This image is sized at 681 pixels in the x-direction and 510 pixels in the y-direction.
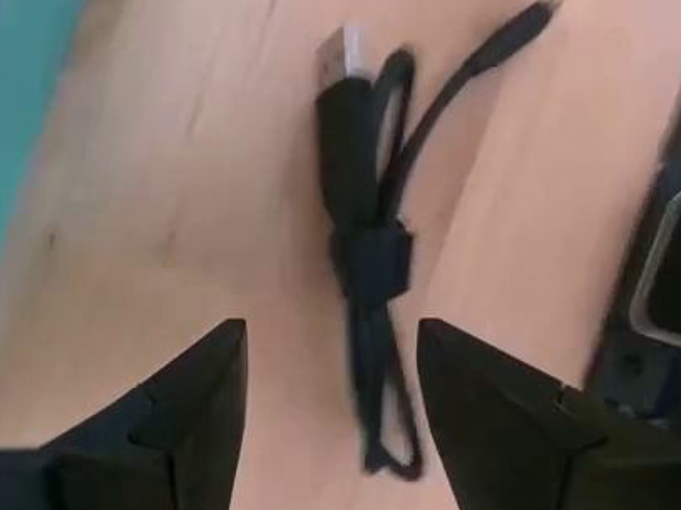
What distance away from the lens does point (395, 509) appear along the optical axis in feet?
0.482

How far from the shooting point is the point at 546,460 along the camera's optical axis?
66mm

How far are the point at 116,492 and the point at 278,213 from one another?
0.091 meters

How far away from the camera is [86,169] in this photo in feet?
0.368

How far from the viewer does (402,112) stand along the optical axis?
133 mm

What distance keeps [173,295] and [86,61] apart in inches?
2.14

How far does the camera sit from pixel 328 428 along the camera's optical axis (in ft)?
0.452

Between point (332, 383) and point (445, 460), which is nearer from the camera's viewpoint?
point (445, 460)

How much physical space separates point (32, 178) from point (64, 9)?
36 mm

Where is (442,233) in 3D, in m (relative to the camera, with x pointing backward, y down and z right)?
(-0.144, -0.006, 0.026)

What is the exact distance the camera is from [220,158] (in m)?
0.122

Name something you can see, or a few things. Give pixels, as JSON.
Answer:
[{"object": "black cable", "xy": [365, 213]}]

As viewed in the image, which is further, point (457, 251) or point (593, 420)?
point (457, 251)

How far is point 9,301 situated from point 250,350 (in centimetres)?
5.4

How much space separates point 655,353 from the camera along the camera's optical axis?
147 mm

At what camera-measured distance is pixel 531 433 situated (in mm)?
69

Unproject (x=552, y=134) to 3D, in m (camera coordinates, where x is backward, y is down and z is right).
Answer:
(-0.154, -0.033, 0.058)

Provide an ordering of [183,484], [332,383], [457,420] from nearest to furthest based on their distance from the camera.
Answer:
[183,484], [457,420], [332,383]
